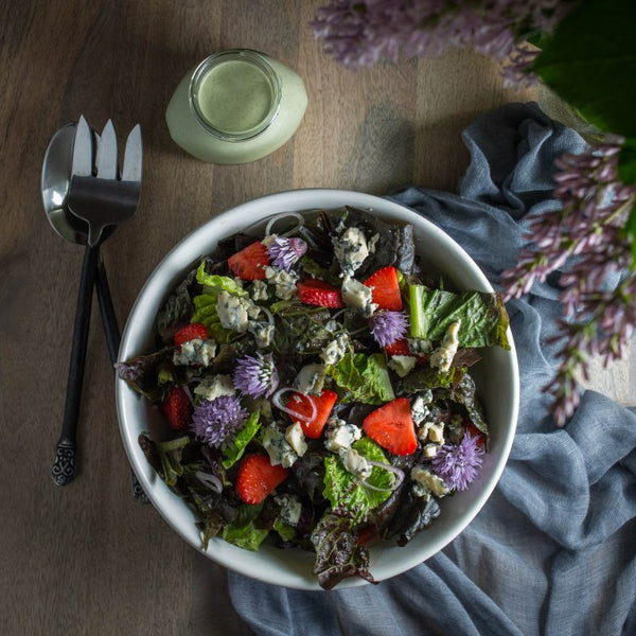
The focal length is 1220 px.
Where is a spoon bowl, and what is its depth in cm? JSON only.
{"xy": [60, 187], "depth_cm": 85.1}
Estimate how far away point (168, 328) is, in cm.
79.1
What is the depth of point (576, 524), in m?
0.88
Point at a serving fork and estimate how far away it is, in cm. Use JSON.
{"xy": [102, 218], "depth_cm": 84.0}
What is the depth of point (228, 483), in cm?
77.1
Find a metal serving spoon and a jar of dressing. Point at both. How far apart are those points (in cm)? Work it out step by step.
Metal serving spoon: pixel (105, 301), depth ≈ 84.9 cm
Jar of dressing: pixel (236, 107), depth ≈ 83.4 cm
Gap across the image ≈ 16.2 cm
Depth gap = 84.9 − 83.4 = 1.5 cm
Distance = √(gap across the image² + depth gap²) = √(16.2² + 1.5²) = 16.3 cm
